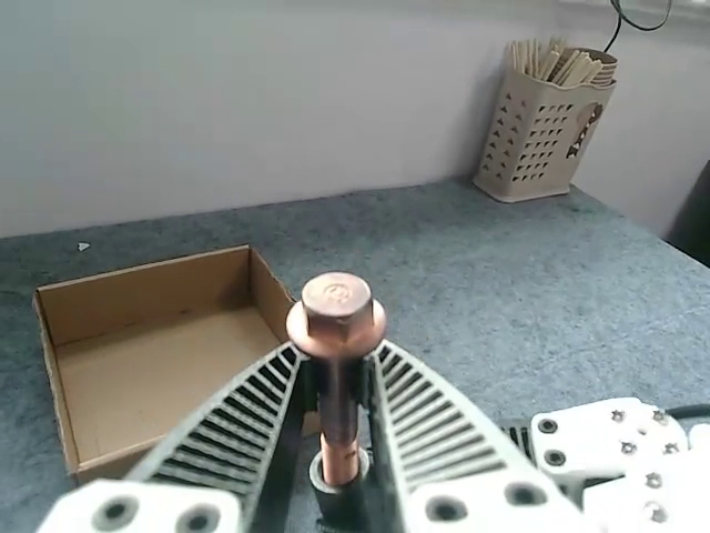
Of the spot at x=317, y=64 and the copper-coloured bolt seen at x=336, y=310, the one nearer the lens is the copper-coloured bolt seen at x=336, y=310.
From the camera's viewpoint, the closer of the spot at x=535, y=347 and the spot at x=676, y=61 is the spot at x=535, y=347.
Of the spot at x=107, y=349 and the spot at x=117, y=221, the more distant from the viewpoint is the spot at x=117, y=221.
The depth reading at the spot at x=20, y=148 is 16.1 in.
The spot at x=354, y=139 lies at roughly 22.4 in from the camera.
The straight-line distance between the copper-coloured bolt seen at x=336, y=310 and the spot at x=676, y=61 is 35.0 in.
